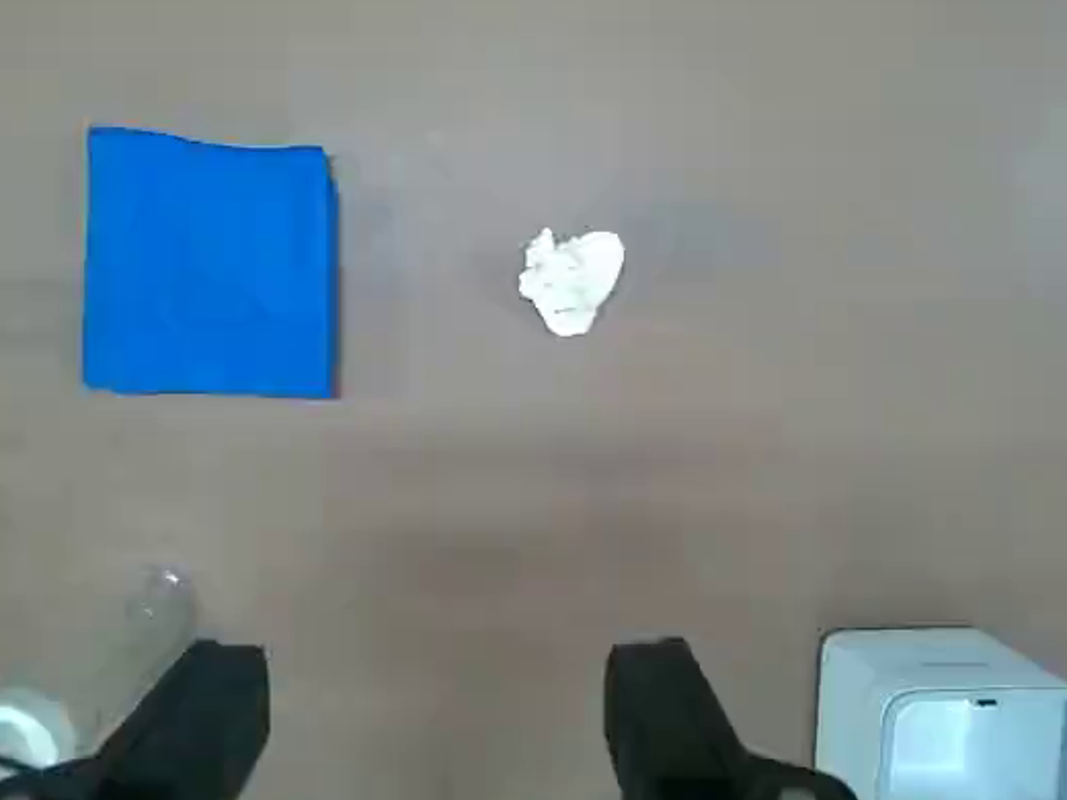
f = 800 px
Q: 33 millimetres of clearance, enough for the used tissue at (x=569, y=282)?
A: No
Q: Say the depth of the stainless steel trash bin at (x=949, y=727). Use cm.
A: ~66 centimetres
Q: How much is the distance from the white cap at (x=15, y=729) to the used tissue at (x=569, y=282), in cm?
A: ~45 centimetres
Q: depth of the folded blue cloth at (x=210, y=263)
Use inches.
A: ~23 inches
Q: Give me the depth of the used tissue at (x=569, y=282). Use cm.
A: ~61 centimetres
